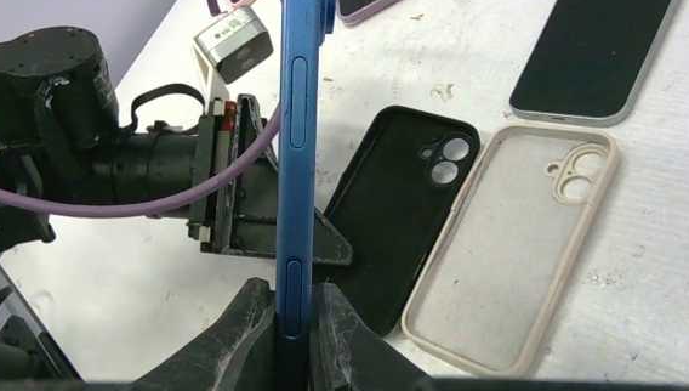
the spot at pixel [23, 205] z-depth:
0.283 m
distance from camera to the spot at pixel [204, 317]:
0.413 m
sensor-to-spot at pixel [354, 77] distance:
0.464 m
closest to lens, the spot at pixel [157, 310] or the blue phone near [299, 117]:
The blue phone near [299, 117]
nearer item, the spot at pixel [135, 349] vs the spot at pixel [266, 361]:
The spot at pixel [266, 361]
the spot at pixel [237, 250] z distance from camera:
0.319 m
